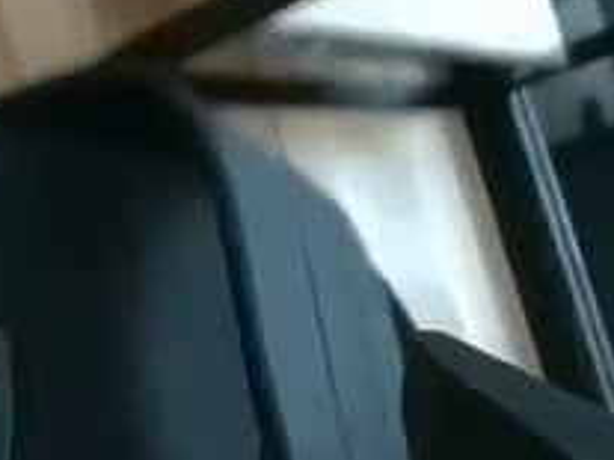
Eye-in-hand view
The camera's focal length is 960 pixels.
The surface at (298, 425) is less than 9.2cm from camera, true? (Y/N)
N.

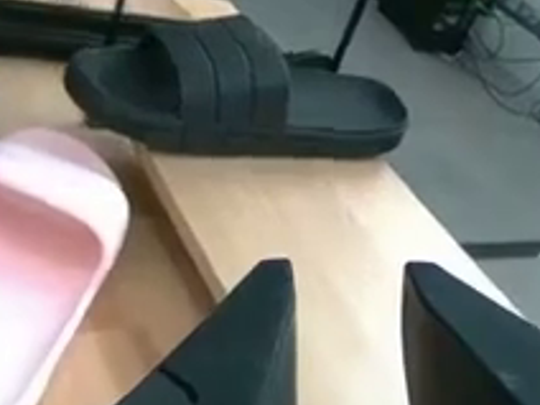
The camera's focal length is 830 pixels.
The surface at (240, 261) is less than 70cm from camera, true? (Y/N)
Y.

